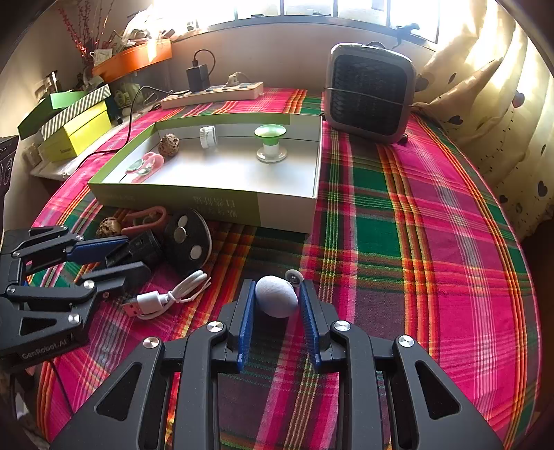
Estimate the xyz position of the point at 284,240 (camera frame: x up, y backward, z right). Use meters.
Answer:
(-0.006, -0.153, 0.006)

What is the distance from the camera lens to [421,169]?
0.215 m

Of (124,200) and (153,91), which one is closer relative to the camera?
(124,200)

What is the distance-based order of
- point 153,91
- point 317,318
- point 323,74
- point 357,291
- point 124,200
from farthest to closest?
1. point 153,91
2. point 323,74
3. point 124,200
4. point 357,291
5. point 317,318

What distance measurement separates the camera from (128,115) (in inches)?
18.29

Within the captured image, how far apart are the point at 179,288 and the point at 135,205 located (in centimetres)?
10.7

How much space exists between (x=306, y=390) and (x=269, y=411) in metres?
0.023

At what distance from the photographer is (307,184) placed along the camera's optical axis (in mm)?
189

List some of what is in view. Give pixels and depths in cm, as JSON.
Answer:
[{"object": "small wheel", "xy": [294, 277], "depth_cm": 12.7}, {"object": "pale egg-shaped ball", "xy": [276, 297], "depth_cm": 10.4}, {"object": "power strip", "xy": [211, 95], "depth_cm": 38.7}, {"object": "small heater", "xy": [371, 92], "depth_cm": 20.0}]

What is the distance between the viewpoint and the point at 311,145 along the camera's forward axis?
23.3cm

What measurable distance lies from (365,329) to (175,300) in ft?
0.388

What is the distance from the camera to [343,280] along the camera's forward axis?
132 millimetres

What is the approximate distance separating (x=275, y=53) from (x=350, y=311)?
619 millimetres

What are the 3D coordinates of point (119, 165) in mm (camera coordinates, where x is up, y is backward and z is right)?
(83, -205, -195)

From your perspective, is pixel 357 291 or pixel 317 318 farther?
pixel 357 291

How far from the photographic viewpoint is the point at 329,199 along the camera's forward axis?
7.03 inches

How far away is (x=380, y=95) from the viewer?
0.197m

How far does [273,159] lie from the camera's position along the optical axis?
213 mm
